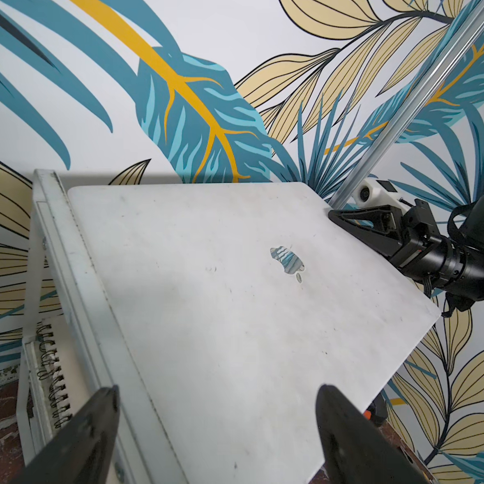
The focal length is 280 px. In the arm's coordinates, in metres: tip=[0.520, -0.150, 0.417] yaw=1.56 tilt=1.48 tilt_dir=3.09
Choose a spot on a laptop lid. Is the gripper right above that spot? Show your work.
Laptop lid: pixel (206, 303)
Going straight down, the gripper lands at: (170, 452)
Error right in the picture ≈ 0.011 m
Error up in the picture ≈ 0.081 m
Picture right, in the arm's axes = (cos(yaw), sin(yaw)) = (cos(1.56), sin(1.56)) = (0.011, 1.000)
Picture up, in the arm's axes = (-sin(yaw), cos(yaw)) = (-1.000, 0.011)
Move = error right × picture right + error up × picture up = 0.011 × (0.011, 1.000) + 0.081 × (-1.000, 0.011) = (-0.081, 0.012) m
Goal = tip + move = (0.520, -0.150) + (-0.081, 0.012) = (0.439, -0.138) m
Length of the move = √((-0.081)² + 0.012²) = 0.082 m
Lined up (within 0.02 m)? 0.082 ≥ 0.02, so no
